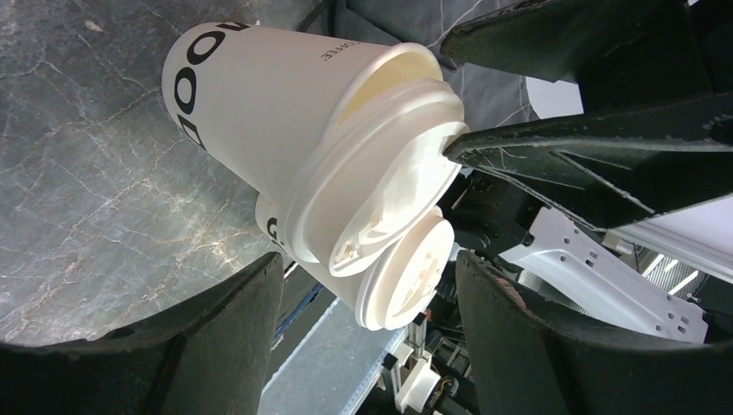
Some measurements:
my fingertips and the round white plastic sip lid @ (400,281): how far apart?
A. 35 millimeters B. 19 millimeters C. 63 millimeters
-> C
